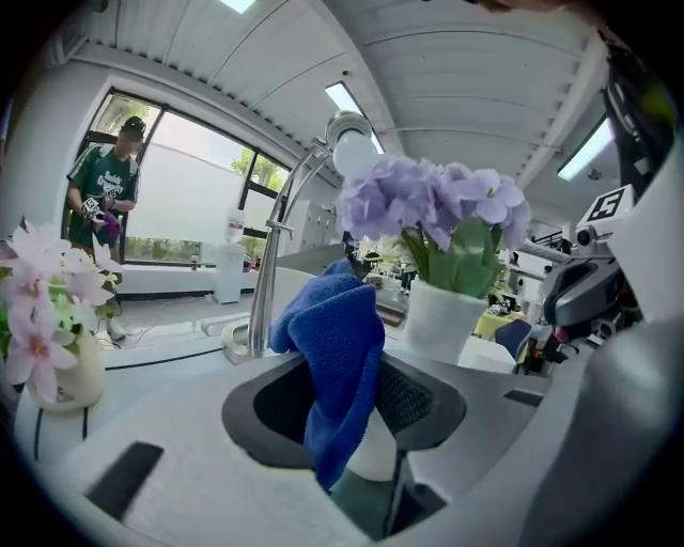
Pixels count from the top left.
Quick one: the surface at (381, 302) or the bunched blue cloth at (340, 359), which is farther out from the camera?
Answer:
The surface at (381, 302).
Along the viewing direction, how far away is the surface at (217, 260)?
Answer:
1968 millimetres.
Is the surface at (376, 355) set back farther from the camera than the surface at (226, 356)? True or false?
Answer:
False.
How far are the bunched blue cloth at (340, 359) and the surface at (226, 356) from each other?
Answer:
279 millimetres.
